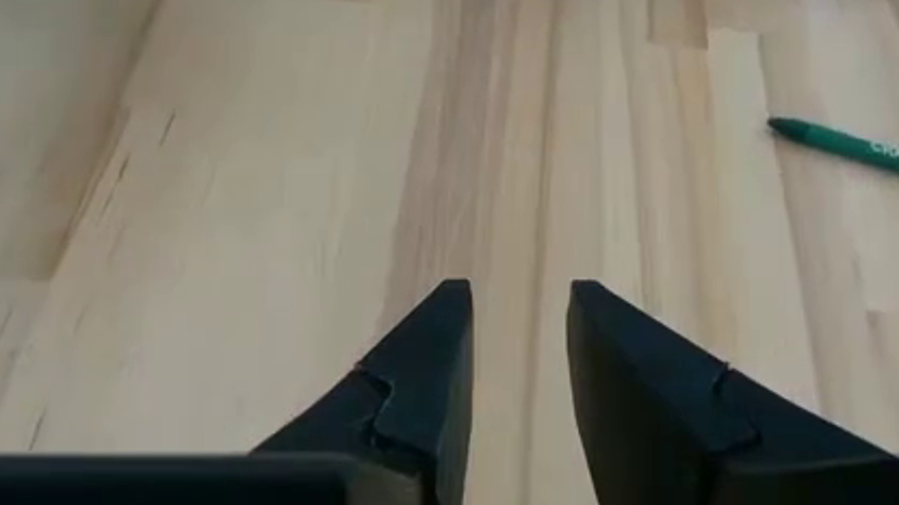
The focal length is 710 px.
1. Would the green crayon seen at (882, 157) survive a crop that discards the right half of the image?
No.
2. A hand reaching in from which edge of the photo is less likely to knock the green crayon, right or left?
Left.
